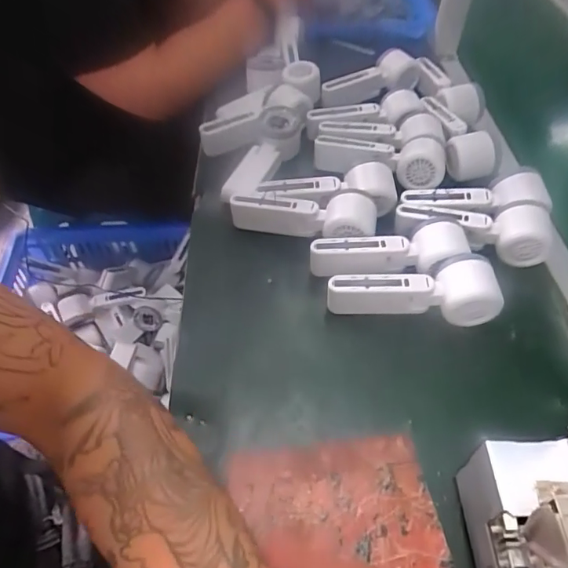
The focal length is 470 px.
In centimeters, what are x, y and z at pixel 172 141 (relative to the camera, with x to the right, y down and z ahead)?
(-17.2, -22.1, 72.9)

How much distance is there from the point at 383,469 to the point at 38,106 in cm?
86.4

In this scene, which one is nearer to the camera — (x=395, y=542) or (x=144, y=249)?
(x=395, y=542)

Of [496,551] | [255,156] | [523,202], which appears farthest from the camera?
[255,156]

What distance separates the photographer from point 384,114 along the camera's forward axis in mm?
597

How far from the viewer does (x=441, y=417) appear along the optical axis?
41.8 cm

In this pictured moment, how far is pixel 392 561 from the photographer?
0.312m

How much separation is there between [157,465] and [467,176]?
0.515 m

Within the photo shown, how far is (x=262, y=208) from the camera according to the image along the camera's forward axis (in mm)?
519

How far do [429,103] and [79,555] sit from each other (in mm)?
637

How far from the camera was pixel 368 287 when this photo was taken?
45.4 centimetres

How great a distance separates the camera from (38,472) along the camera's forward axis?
462mm

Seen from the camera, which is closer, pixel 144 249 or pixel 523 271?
pixel 523 271

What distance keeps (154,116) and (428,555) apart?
638 mm

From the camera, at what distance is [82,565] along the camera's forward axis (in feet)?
1.384

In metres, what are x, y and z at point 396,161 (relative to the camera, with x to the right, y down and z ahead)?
(0.134, -0.146, 0.560)

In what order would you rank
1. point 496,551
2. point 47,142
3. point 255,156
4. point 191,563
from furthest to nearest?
point 47,142
point 255,156
point 496,551
point 191,563

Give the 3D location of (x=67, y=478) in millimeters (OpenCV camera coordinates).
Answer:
(-130, 116, 282)

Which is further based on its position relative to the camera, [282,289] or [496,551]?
[282,289]

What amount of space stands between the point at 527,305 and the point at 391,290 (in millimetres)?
149

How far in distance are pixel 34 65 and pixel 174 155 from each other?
0.999ft

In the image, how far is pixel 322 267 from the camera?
0.498 meters

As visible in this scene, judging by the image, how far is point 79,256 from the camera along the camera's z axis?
1.017 meters
